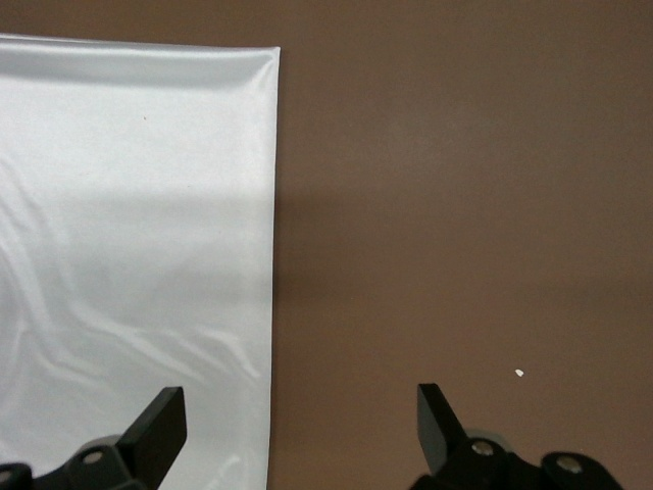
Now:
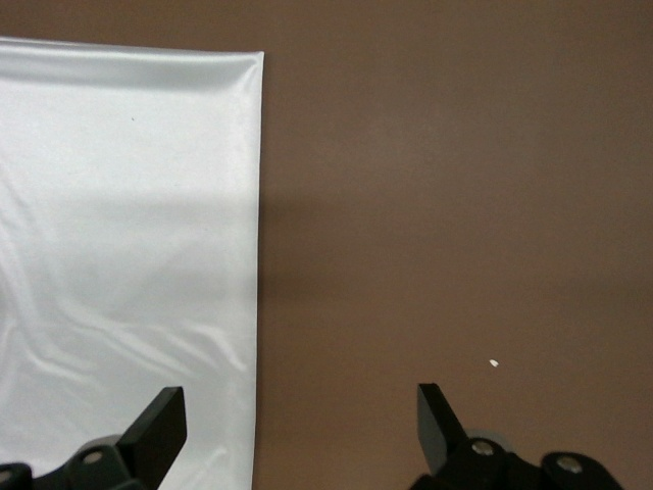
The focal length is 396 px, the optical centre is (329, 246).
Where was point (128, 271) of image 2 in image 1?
[140, 274]
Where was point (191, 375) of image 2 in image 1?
[204, 381]
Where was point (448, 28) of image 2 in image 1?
[474, 20]
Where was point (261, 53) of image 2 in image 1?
[277, 49]
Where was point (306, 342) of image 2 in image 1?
[323, 349]
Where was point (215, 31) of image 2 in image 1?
[230, 26]
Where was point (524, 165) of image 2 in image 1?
[554, 165]
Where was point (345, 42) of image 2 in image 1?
[365, 36]
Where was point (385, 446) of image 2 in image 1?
[404, 457]
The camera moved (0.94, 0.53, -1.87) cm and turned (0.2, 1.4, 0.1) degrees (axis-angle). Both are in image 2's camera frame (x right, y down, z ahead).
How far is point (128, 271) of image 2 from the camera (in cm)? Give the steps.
Same point in image 1: (140, 274)
Lens distortion: small
Corrected for the turn = (140, 274) rotated by (-0.2, -1.4, -0.1) degrees = (128, 276)
Disparity in y = 276 - 271 = 5 px, too small to triangulate
Depth by eye ≈ 48.5 cm
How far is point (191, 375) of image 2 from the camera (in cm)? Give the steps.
Same point in image 1: (204, 381)
Lens distortion: small
Corrected for the turn = (204, 381) rotated by (-0.2, -1.4, -0.1) degrees = (193, 384)
Disparity in y = 384 - 375 = 9 px, too small to triangulate
Depth by eye ≈ 50.8 cm
